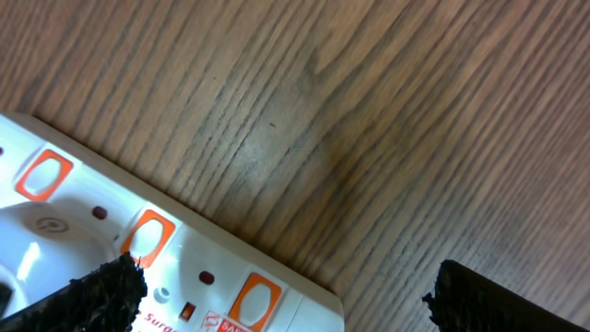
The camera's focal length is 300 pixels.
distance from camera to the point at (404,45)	13.8 centimetres
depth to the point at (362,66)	14.0 centimetres
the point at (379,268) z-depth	14.5 centimetres
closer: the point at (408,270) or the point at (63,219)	the point at (63,219)
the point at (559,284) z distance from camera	13.8 centimetres
